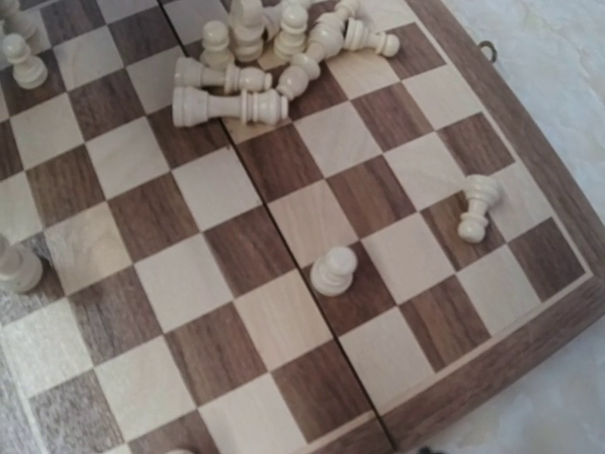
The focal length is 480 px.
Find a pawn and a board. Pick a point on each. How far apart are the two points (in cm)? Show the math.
Pawn: pixel (482, 189), depth ≈ 19.5 cm
Board: pixel (173, 330), depth ≈ 17.9 cm
Offset in the image plane ≈ 13.7 cm
Depth offset = 19.5 − 17.9 = 1.6 cm
Straight-line distance = √(offset in the image plane² + depth offset²) = √(13.7² + 1.6²) = 13.8 cm
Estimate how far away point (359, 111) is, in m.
0.22
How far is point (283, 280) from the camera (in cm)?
18.9
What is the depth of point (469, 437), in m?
0.20
